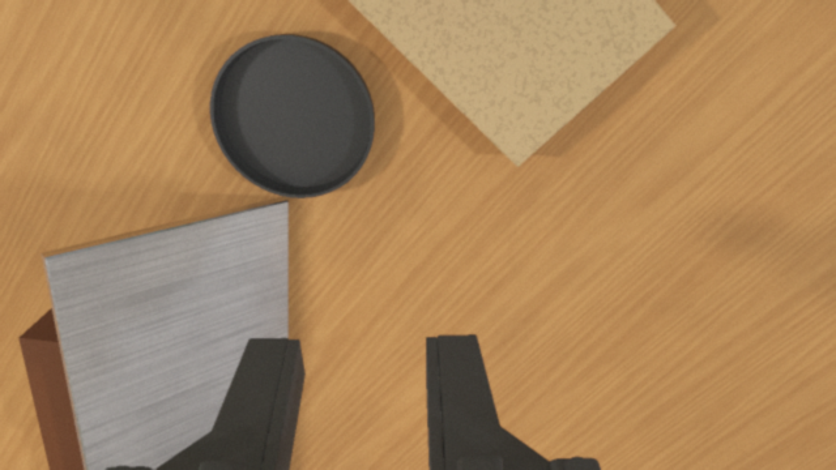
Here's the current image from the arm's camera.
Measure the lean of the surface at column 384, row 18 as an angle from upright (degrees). 90
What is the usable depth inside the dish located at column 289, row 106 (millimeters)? 6
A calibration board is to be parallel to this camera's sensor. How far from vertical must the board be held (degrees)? 64
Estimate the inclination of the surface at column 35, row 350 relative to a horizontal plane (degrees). 0
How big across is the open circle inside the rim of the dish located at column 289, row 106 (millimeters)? 49
